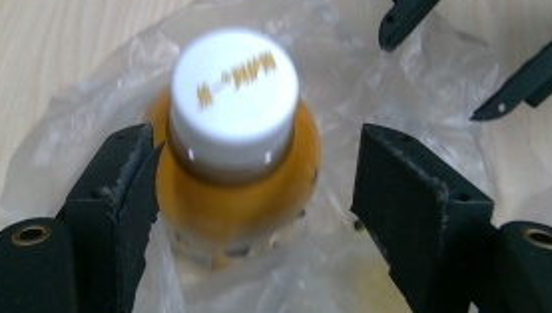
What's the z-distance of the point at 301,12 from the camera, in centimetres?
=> ~24.1cm
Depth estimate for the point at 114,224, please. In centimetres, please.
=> ~6.9cm
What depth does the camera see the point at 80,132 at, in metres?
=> ~0.199m
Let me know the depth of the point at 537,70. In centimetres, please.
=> ~17.0cm
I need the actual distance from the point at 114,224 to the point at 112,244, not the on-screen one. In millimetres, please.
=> ~4mm
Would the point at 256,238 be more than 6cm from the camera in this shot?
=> yes
